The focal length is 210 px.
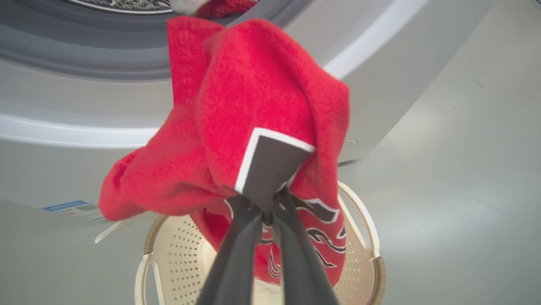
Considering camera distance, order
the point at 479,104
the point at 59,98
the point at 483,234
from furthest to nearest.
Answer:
the point at 479,104 > the point at 483,234 > the point at 59,98

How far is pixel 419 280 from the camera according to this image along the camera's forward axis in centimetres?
39.1

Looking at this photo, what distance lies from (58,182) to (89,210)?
11.4 centimetres

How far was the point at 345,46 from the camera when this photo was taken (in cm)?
17.9

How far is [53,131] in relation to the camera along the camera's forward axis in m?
0.171

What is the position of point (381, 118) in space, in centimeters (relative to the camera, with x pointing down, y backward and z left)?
(-5.9, -27.9, -14.9)

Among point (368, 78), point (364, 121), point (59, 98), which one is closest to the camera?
point (59, 98)

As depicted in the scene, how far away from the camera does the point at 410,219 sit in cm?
44.3

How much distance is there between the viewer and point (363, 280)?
27.1cm

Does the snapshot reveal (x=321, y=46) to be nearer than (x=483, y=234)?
Yes

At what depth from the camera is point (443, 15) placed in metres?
0.159

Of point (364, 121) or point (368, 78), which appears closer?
point (368, 78)

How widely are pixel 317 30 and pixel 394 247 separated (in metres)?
0.431

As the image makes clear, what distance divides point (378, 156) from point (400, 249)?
8.34 inches

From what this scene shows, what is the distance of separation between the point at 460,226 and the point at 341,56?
0.505 m

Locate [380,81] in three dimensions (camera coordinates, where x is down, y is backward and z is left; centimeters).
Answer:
(-8.3, -21.1, -11.3)

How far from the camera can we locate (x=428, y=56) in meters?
0.187

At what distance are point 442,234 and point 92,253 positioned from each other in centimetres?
68.5

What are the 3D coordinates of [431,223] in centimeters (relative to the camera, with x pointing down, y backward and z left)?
(13.4, -44.6, -35.2)

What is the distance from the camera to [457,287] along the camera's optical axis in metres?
0.391

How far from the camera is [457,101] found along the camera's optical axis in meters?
0.641

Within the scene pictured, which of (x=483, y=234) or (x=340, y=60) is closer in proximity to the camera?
(x=340, y=60)

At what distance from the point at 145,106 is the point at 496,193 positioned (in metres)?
0.767
